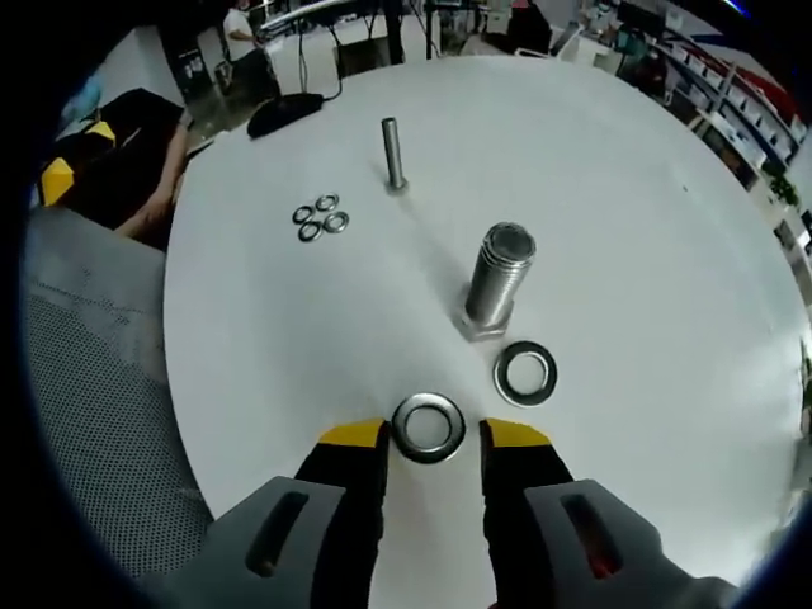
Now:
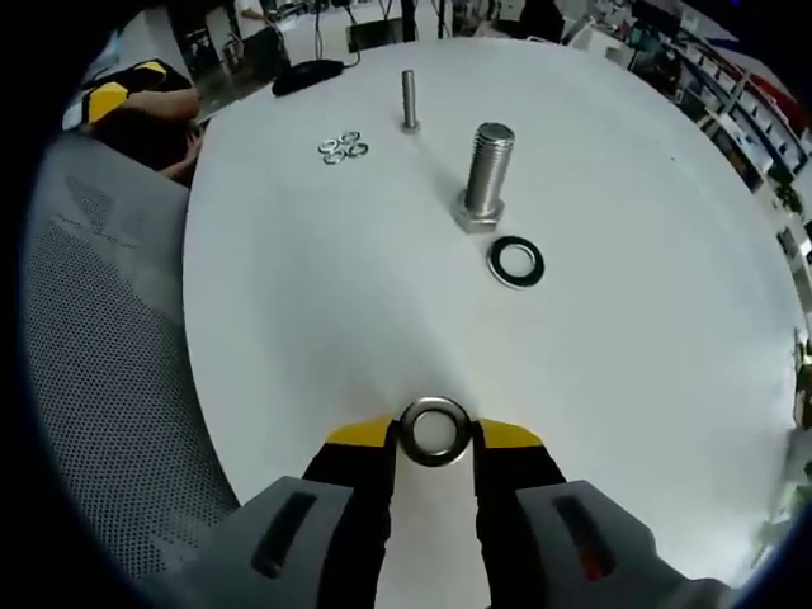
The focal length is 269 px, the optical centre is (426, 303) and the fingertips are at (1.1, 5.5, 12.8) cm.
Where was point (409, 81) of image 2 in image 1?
[391, 133]
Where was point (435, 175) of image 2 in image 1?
[429, 252]
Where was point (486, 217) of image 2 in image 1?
[493, 327]
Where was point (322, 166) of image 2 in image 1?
[298, 242]
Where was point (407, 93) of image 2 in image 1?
[390, 148]
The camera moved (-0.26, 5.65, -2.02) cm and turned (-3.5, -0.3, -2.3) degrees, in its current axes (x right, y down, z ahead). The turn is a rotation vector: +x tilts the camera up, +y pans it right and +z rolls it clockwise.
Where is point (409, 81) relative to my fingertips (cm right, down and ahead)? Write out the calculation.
Match in image 1: (391, 133)
Lens distortion: too large to triangulate
Depth ≈ 15.4 cm
Right of the camera ≈ -1.3 cm
Down from the camera ≈ -17.1 cm
Offset = (right, down, depth) - fingertips = (-1.3, -17.1, 15.4) - (1.1, 5.5, 12.8) = (-2.4, -22.6, 2.6) cm
Would the fingertips close on that exact spot? no
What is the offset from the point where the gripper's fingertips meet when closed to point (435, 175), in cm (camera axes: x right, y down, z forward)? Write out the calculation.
Match in image 1: (429, 252)
Lens distortion: too large to triangulate
Depth ≈ 18.1 cm
Right of the camera ≈ 0.7 cm
Down from the camera ≈ -9.3 cm
Offset = (right, down, depth) - fingertips = (0.7, -9.3, 18.1) - (1.1, 5.5, 12.8) = (-0.4, -14.8, 5.3) cm
Would the fingertips close on that exact spot? no
